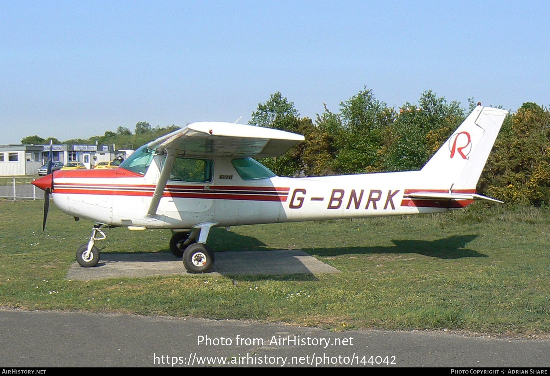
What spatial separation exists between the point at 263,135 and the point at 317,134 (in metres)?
15.0

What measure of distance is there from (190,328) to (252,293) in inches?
63.1

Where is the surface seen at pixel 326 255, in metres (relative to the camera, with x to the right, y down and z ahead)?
(1.02, 1.35, 10.66)

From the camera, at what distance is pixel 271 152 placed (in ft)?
31.4

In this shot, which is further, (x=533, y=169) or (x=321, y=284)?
(x=533, y=169)

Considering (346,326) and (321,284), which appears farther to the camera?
(321,284)

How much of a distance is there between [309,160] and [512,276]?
13955 mm

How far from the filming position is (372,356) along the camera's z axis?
4727 mm

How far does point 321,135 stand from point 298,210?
11923mm

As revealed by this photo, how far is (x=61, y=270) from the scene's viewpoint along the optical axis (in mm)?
8938

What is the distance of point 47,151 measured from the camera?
218 ft

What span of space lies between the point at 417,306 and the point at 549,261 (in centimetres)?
419

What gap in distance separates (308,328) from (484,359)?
181cm

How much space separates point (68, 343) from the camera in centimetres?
511

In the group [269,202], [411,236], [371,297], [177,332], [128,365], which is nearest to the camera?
[128,365]

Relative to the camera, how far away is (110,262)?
9.79 metres

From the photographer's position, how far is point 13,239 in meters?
12.6

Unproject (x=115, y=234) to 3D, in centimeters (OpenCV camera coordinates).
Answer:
(-411, 118, 1372)

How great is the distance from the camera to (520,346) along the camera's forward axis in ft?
16.4

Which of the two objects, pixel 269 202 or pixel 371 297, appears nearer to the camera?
pixel 371 297

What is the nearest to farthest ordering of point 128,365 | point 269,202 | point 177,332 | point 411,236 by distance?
point 128,365
point 177,332
point 269,202
point 411,236

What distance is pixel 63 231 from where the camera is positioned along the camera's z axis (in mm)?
14188

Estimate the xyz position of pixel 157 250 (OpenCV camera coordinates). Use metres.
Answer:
(-2.51, 1.33, 11.40)
